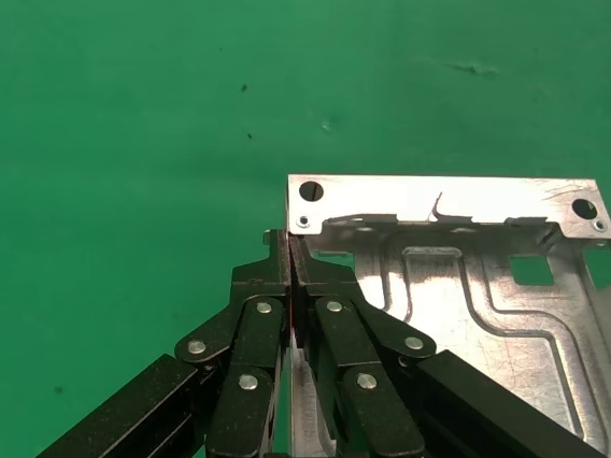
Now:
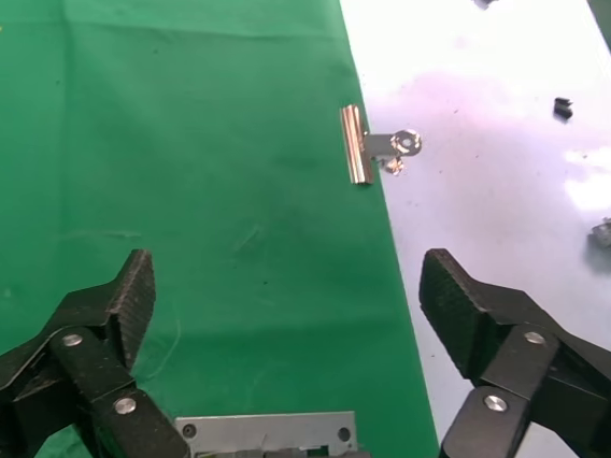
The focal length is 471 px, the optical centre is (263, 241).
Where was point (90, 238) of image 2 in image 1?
[429, 66]
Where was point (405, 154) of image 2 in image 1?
out of view
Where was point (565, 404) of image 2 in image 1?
on the gripper
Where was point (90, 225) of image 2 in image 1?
[431, 49]
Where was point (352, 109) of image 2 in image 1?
out of view
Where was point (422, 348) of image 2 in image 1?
out of view
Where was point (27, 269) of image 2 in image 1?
[349, 98]
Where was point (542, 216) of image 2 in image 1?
out of view
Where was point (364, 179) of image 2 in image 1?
out of view
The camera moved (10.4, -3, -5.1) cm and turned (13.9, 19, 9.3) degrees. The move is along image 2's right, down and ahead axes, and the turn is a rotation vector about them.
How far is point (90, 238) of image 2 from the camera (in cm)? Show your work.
In image 1: (429, 66)
Lens distortion: small
With the camera's turn undone = (429, 66) rotated by (-13.9, -19, -9.3) degrees = (244, 183)
Disparity in x = 244 - 90 = 154 px
Pixels from centre = 244 - 263 = -19 px
Depth = (focal length · move right - pixels from centre · move ahead) / disparity = (471 · 10.4 - (-19) · (-5.1)) / 154 = (4898.4 - 96.9) / 154 = 4801.5 / 154 = 31.2 cm
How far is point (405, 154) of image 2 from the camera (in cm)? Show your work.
In image 1: out of view, so can't triangulate
Depth by eye ≈ 38.6 cm
